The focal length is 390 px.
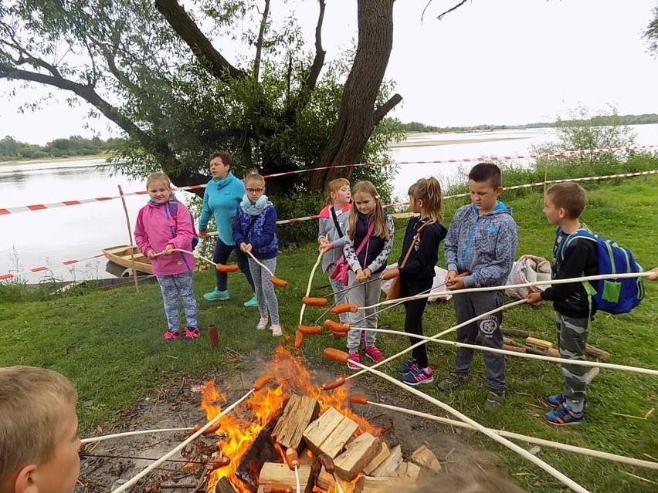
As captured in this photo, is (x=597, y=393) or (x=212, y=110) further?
(x=212, y=110)

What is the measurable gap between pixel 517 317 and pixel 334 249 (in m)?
2.57

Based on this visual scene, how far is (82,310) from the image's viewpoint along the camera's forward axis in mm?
6086

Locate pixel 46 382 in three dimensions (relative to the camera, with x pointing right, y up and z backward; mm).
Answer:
(-935, -450, -1301)

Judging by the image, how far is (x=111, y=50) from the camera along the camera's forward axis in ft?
26.4

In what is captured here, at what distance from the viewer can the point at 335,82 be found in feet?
29.9

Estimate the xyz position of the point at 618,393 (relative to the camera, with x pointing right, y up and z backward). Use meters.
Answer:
(2.54, -1.29, -3.45)

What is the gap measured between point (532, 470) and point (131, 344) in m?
4.33

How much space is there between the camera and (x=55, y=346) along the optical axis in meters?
4.82

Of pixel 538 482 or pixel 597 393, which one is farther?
pixel 597 393

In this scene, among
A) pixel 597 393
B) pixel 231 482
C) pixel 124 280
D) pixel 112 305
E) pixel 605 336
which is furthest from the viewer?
pixel 124 280

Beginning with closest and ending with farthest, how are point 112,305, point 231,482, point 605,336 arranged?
1. point 231,482
2. point 605,336
3. point 112,305

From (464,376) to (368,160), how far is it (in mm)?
6885

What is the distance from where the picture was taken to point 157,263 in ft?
14.5

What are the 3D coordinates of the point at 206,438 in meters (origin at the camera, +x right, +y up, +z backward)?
(-0.92, -1.45, -2.96)

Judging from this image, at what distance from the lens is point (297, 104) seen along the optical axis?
883 cm

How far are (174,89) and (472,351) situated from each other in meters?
7.86

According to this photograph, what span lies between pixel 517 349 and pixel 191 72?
8.21 meters

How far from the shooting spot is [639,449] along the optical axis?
2.81 m

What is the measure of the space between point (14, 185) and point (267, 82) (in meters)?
22.2

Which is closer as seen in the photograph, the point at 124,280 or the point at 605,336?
the point at 605,336

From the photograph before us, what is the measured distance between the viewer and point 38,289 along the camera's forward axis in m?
7.11

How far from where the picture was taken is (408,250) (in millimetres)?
3625
